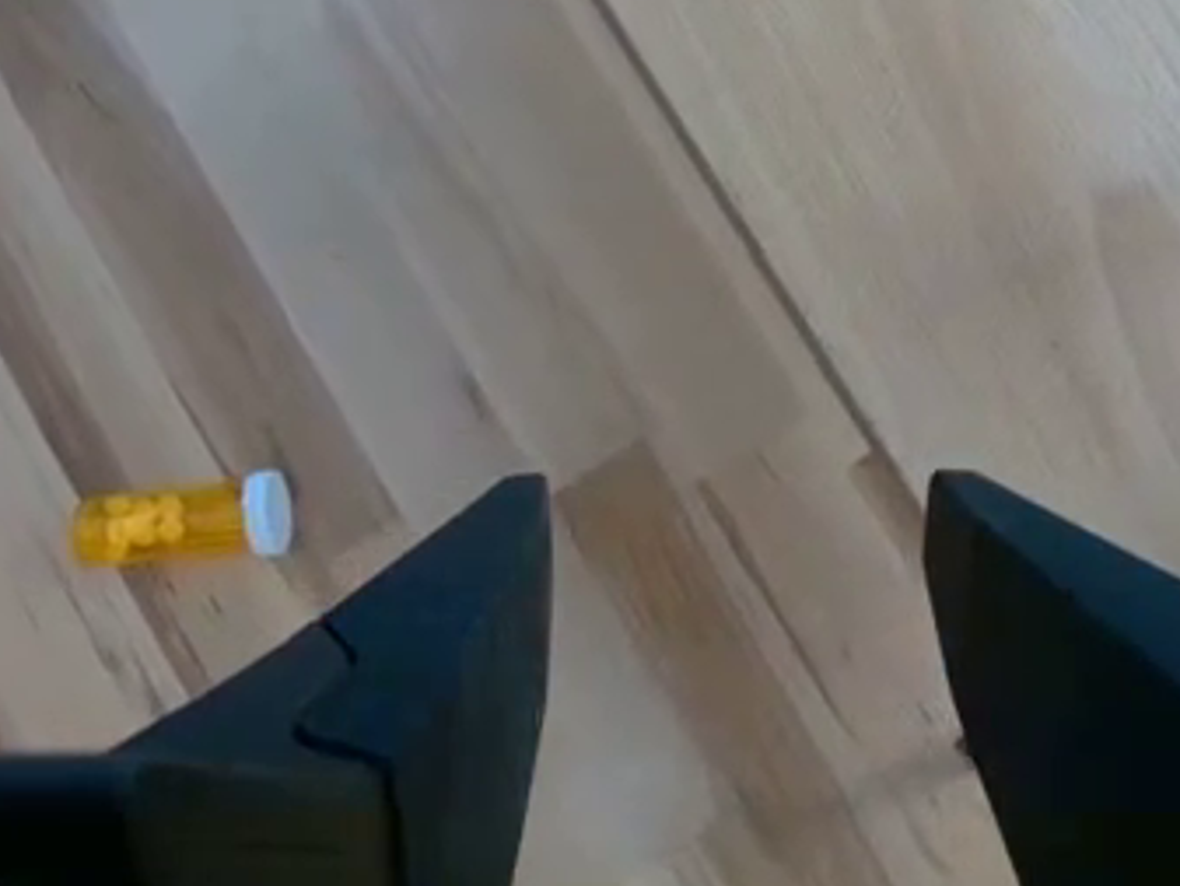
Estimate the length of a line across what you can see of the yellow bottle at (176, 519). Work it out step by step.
Actual size ~ 6.8 cm
Opposite edges: (73, 527), (290, 511)
Size in pixels = sqrt((290 - 73)**2 + (527 - 511)**2) = 218 px
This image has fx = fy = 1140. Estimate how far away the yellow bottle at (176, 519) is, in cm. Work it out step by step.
Distance = focal length * actual size / size in pixels = 1140 * 6.8 / 218 = 35.6 cm
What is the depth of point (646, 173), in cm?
39.5
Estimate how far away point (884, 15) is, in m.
0.25
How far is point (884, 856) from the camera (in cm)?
37.1
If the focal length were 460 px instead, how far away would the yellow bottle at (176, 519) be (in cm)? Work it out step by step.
Distance = focal length * actual size / size in pixels = 460 * 6.8 / 218 = 14.3 cm
